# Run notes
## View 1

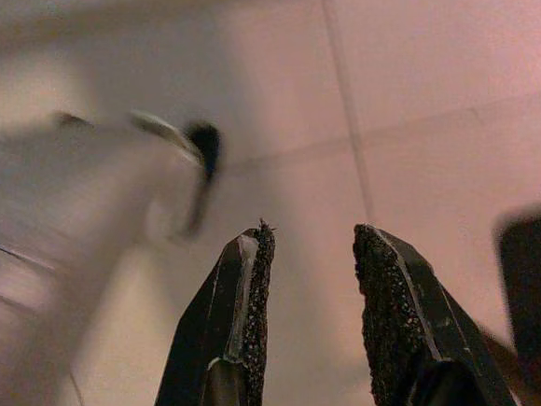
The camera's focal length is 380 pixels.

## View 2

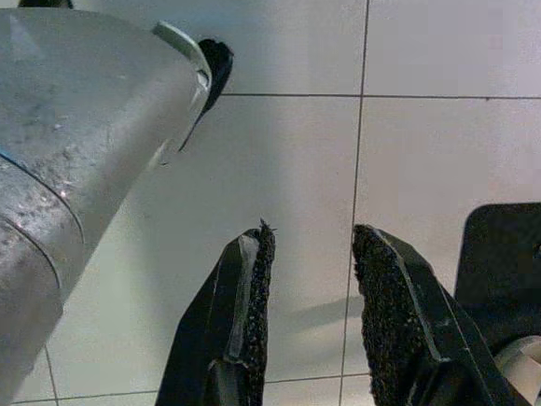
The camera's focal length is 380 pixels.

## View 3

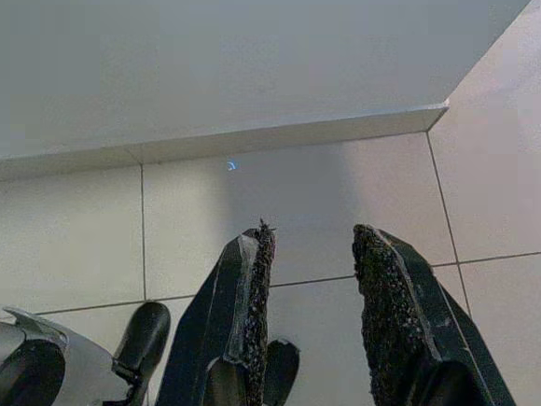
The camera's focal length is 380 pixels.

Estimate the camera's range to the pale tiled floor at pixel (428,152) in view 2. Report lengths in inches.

25.8 inches.

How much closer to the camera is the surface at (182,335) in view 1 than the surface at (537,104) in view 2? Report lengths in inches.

22.4 inches.

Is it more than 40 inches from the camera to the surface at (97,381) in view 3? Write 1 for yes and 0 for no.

0

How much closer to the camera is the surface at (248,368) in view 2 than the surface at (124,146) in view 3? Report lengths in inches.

23.8 inches.

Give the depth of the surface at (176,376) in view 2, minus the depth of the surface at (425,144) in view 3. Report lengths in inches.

-27.3 inches.

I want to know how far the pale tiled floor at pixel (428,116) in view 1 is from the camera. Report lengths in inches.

25.7 inches.

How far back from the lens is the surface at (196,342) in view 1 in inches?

2.8 inches.

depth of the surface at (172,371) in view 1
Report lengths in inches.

2.7 inches.

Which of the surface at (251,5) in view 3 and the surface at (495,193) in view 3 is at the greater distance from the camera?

The surface at (495,193) in view 3.

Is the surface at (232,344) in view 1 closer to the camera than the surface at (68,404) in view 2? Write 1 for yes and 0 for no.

1

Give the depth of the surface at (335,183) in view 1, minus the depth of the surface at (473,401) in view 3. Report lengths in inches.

23.4 inches.

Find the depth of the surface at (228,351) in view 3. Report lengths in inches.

2.7 inches.

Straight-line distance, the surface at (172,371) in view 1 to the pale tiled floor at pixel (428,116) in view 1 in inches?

26.8 inches.

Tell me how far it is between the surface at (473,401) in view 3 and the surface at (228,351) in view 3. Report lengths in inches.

1.7 inches.

